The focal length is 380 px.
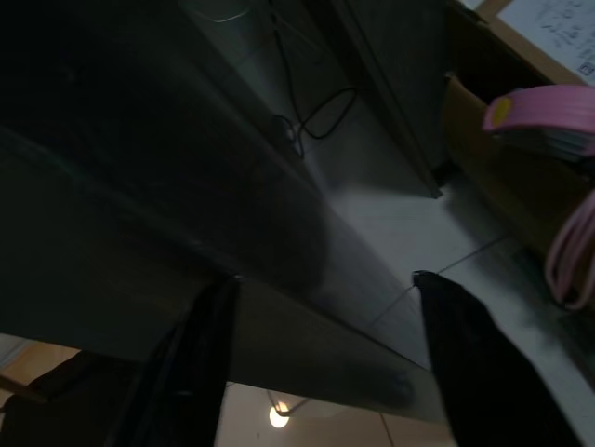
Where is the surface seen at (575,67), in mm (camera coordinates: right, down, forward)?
(281, -153, 381)

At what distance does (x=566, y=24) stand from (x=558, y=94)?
11.5cm

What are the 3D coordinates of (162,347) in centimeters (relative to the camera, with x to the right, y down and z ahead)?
(-2.8, 2.6, 7.7)

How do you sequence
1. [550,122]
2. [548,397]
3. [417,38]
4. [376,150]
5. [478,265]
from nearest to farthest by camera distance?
[548,397]
[550,122]
[417,38]
[478,265]
[376,150]

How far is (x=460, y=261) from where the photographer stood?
736 mm

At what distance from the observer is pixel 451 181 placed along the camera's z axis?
0.796 m

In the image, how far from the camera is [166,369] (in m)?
0.072

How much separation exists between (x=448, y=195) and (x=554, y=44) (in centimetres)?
42.2

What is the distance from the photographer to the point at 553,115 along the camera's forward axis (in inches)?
13.02

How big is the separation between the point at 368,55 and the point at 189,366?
480 millimetres

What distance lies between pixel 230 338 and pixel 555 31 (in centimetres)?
46.7

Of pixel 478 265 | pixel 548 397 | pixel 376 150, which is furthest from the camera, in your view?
pixel 376 150

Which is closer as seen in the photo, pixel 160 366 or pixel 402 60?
pixel 160 366

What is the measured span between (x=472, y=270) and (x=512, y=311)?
100 millimetres

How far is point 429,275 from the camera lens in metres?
0.111

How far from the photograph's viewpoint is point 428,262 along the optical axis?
75.7cm

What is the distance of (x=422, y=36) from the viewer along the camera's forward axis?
478 mm

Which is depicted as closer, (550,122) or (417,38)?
(550,122)

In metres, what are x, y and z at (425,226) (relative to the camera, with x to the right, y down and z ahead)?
(0.267, 0.015, 0.790)

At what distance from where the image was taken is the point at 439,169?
29.06 inches

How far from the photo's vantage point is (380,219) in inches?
33.50

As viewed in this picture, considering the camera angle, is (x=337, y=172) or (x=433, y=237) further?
(x=337, y=172)

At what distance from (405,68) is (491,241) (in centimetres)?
39.4
